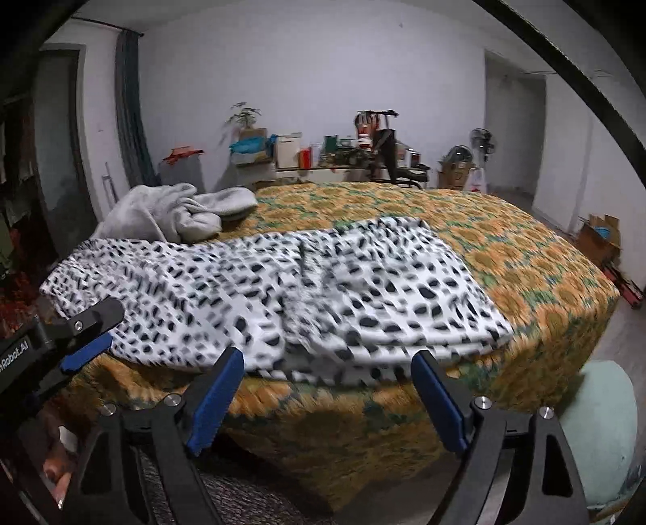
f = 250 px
distance camera the spot at pixel 274,245
I need it in cm.
Roughly 35.1 cm.
distance camera the spot at pixel 497,112
I need it in cm.
Roughly 230.4 cm.
distance camera the spot at pixel 424,343
I need it in cm.
Roughly 18.9 cm.
distance camera the spot at pixel 175,362
I need it in cm.
Roughly 20.4 cm.
distance camera the spot at pixel 277,72
I need it in cm.
Roughly 187.8 cm.
distance camera the spot at pixel 274,301
I need it in cm.
Roughly 24.5 cm.
